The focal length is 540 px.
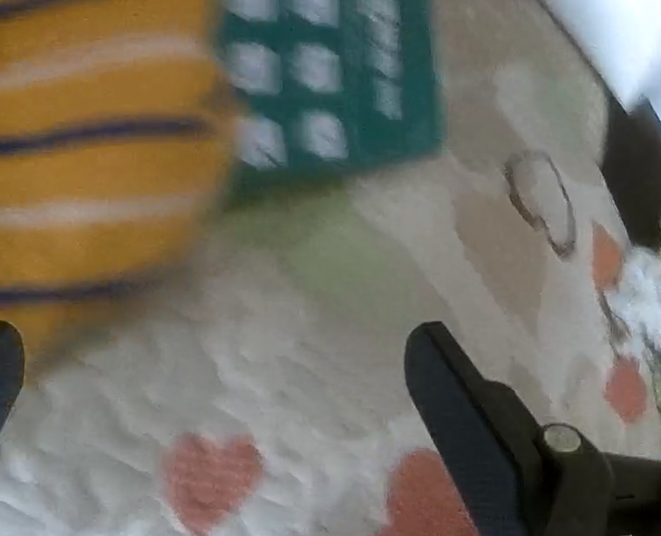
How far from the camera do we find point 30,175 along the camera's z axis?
11.6 cm

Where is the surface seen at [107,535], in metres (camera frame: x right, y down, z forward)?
(-0.075, 0.103, 0.169)

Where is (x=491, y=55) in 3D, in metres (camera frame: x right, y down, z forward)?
(0.155, -0.186, 0.450)

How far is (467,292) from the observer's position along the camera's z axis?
13.43 inches

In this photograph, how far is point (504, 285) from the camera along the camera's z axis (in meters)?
0.37

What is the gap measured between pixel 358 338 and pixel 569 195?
1.101 ft

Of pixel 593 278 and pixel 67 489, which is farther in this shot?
pixel 593 278

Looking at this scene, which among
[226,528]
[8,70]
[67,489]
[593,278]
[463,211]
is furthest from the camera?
[593,278]

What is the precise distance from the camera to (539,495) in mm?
73

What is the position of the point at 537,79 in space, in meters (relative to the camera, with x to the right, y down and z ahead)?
(0.232, -0.190, 0.525)

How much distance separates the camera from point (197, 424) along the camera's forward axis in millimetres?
203

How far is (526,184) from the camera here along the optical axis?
17.57 inches

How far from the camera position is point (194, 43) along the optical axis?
4.80 inches

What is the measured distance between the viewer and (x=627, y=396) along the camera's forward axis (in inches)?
17.86

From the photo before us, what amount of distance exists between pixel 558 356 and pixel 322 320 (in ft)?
0.77

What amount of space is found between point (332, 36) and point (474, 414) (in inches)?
8.52

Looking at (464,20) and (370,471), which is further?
(464,20)

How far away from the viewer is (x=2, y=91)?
11.3 centimetres

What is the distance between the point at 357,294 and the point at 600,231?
14.56 inches

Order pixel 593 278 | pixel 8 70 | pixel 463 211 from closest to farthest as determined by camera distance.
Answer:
pixel 8 70 → pixel 463 211 → pixel 593 278

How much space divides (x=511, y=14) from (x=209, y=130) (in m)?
0.44

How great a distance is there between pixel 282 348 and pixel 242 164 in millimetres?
84

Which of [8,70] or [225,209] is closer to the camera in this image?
[8,70]
